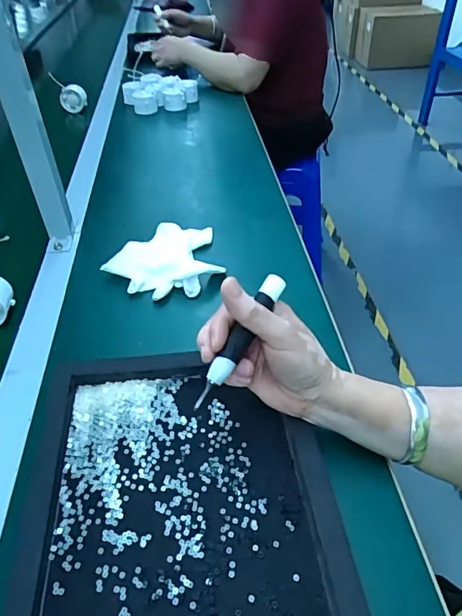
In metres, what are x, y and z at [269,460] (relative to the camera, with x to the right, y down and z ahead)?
(0.030, 0.120, 0.361)

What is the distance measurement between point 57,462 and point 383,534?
261mm

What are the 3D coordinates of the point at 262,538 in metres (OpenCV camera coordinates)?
(0.022, 0.158, 0.316)

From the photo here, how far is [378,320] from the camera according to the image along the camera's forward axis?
157.6cm

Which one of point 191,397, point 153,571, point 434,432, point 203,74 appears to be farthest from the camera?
point 203,74

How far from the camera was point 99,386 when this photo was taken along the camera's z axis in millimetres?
419

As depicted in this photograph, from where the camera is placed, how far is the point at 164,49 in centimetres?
124.9

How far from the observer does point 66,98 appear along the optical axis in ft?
3.507

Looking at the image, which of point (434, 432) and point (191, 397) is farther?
point (191, 397)

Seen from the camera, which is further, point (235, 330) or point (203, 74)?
point (203, 74)

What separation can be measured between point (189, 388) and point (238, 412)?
0.176ft

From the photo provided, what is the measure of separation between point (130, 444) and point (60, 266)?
0.297 metres

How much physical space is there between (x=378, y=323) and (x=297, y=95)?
0.771 metres

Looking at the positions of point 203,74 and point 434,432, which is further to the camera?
point 203,74

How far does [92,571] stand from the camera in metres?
0.303

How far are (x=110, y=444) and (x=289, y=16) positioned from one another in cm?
123.1

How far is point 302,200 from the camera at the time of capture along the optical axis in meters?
1.528

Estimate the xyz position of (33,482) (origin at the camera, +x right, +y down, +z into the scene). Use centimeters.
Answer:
(-15.5, 13.6, 35.9)

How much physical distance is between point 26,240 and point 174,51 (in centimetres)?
85.1

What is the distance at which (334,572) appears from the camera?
0.289m

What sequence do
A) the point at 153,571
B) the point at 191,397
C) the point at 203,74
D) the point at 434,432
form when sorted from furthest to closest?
1. the point at 203,74
2. the point at 191,397
3. the point at 434,432
4. the point at 153,571

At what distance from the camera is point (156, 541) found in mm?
316

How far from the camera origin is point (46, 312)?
0.522 meters
